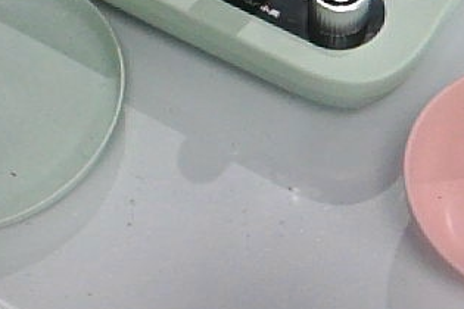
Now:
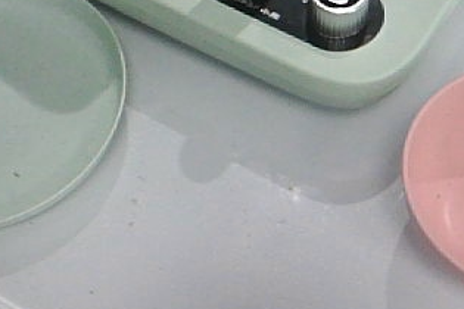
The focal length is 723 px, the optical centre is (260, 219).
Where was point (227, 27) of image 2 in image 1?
[227, 24]
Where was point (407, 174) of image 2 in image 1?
[408, 175]
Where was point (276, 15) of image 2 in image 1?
[276, 12]
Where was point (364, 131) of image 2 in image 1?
[365, 131]
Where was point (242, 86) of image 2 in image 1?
[241, 84]
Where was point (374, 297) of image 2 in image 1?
[374, 299]
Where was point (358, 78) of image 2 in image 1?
[359, 77]
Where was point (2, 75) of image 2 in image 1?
out of view
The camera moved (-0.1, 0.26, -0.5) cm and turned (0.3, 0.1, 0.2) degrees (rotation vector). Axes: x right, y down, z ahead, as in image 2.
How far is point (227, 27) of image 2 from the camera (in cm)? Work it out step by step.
Match in image 1: (227, 24)
Lens distortion: small
Without the rotation = (227, 24) rotated by (-0.3, -0.1, -0.2) degrees = (225, 28)
Shift in x = 225 - 227 = -2 px, too small to triangulate
Depth by eye ≈ 40.3 cm
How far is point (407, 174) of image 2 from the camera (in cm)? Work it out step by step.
Match in image 1: (408, 175)
Lens distortion: small
Without the rotation = (408, 175) rotated by (-0.3, -0.1, -0.2) degrees = (406, 178)
Shift in y = 178 - 174 = 4 px, too small to triangulate
Depth by eye ≈ 36.0 cm
